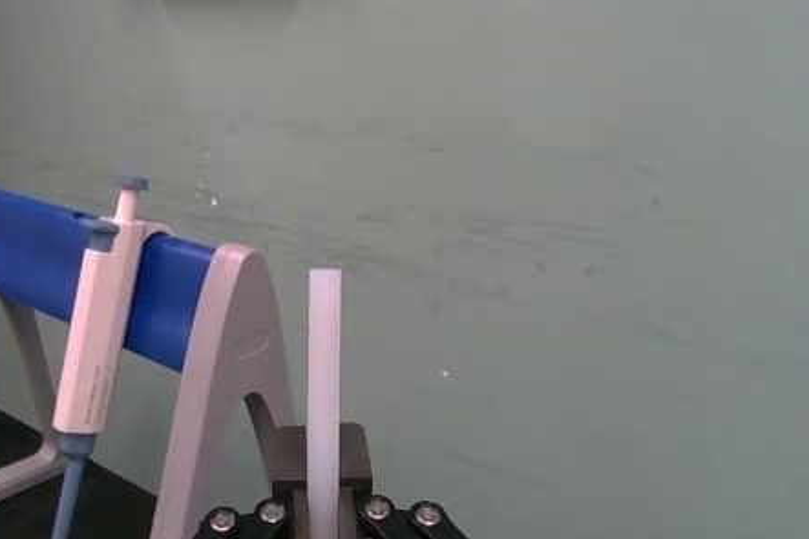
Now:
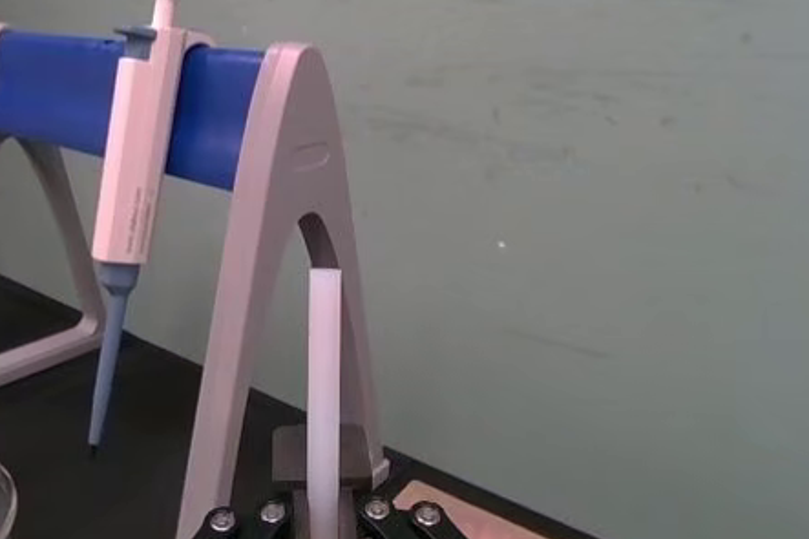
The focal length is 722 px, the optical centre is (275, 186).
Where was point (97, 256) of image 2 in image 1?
[58, 425]
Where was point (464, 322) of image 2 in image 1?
[411, 446]
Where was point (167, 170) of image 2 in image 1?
[124, 346]
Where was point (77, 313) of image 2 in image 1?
[38, 436]
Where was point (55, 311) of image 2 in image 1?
[16, 432]
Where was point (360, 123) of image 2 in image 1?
[315, 251]
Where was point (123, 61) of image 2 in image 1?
[89, 251]
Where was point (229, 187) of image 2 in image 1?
[179, 368]
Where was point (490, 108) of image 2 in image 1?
[433, 247]
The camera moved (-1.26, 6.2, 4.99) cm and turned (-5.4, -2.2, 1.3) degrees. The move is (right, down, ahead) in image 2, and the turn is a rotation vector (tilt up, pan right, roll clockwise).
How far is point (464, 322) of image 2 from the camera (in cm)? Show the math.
Same point in image 1: (411, 446)
Lens distortion: small
Without the rotation = (411, 446) rotated by (5.4, 2.2, -1.3) degrees = (441, 370)
Shift in y = 370 - 322 = 48 px
Pixels from centre = 370 - 186 = 184 px
Depth = (focal length * move down - pixels from centre * move ahead) / shift = (722 * 6.2 - 184 * 4.99) / 48 = (4476.4 - 918.16) / 48 = 3558.24 / 48 = 74.1 cm
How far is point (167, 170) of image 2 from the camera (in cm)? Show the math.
Same point in image 1: (124, 346)
Lens distortion: small
Without the rotation = (124, 346) rotated by (5.4, 2.2, -1.3) degrees = (158, 278)
Shift in y = 278 - 170 = 108 px
Pixels from centre = 278 - 186 = 92 px
Depth = (focal length * move down - pixels from centre * move ahead) / shift = (722 * 6.2 - 92 * 4.99) / 108 = (4476.4 - 459.08) / 108 = 4017.32 / 108 = 37.2 cm
